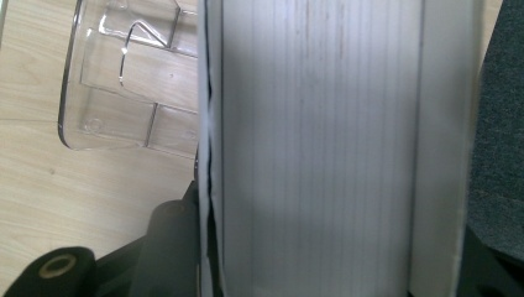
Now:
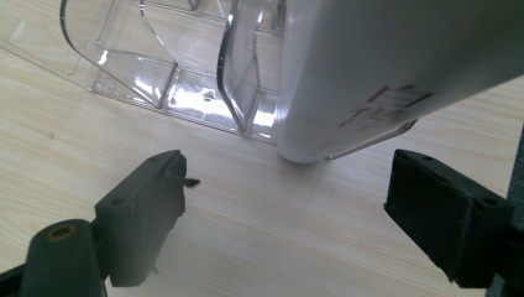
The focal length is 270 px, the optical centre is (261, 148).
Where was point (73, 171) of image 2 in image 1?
[78, 201]
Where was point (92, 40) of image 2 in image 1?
[75, 79]
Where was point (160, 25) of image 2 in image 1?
[136, 61]
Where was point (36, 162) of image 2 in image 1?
[43, 195]
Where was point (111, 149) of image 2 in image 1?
[109, 181]
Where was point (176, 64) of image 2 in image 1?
[156, 104]
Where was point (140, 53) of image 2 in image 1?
[121, 90]
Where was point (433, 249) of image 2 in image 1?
on the gripper
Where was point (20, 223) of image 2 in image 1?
[40, 246]
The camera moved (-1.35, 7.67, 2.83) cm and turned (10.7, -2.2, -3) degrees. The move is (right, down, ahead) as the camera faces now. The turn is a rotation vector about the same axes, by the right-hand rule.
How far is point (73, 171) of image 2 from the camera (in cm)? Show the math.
In image 1: (78, 201)
Lens distortion: small
Without the rotation = (78, 201) rotated by (-10.7, 2.2, 3) degrees = (80, 244)
Parallax in y = 244 − 171 = 73 px
Pixels from centre = 244 − 148 = 96 px
Depth = (focal length × move down − pixels from centre × move ahead) / parallax = (270 × 7.67 − 96 × 2.83) / 73 = (2070.9 − 271.68) / 73 = 1799.22 / 73 = 24.6 cm
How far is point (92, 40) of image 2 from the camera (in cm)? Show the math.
In image 1: (75, 79)
Lens distortion: small
Without the rotation = (75, 79) rotated by (-10.7, 2.2, 3) degrees = (98, 123)
Parallax in y = 123 − 40 = 83 px
Pixels from centre = 123 − 148 = -25 px
Depth = (focal length × move down − pixels from centre × move ahead) / parallax = (270 × 7.67 − (-25) × 2.83) / 83 = (2070.9 − (-70.75)) / 83 = 2141.65 / 83 = 25.8 cm
